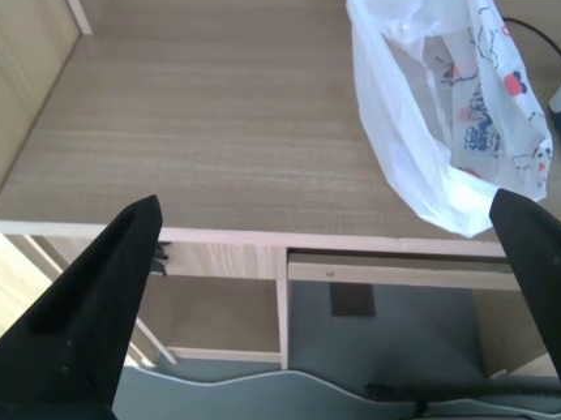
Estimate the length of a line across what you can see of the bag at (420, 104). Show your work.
Physical span ≈ 18.6 cm
Edge pixels: (363, 128), (524, 63)
Apparent span = √((524 − 363)² + (128 − 63)²) = 174 px
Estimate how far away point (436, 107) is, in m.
0.54
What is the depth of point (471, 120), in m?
0.51
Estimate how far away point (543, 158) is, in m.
0.42
